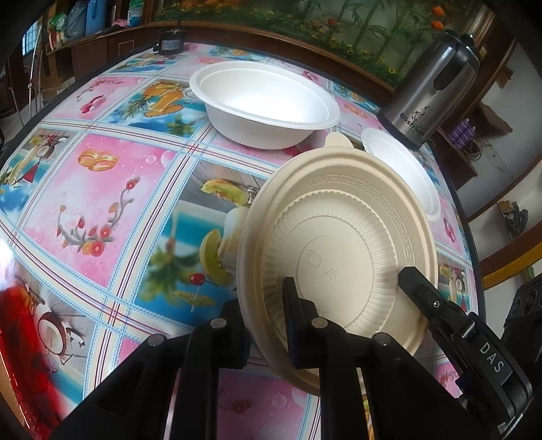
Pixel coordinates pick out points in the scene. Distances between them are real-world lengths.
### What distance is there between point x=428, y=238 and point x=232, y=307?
The straight-line distance between point x=428, y=238 and point x=232, y=307 is 143 millimetres.

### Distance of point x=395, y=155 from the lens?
Point x=395, y=155 has a depth from the camera of 224 millimetres.

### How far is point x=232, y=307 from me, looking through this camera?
Measured from the camera, point x=232, y=307 is 87 millimetres away.

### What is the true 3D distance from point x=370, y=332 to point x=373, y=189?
The Euclidean distance from point x=370, y=332 to point x=373, y=189 measures 103 millimetres.

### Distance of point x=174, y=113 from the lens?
The image puts point x=174, y=113 at a depth of 189 millimetres.

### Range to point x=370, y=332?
The distance from the camera to point x=370, y=332 comes out to 125 millimetres.

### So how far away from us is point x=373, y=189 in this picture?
In this image, the depth of point x=373, y=189 is roughly 133 millimetres.

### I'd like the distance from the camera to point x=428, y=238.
From the lens, point x=428, y=238 is about 122 millimetres away.

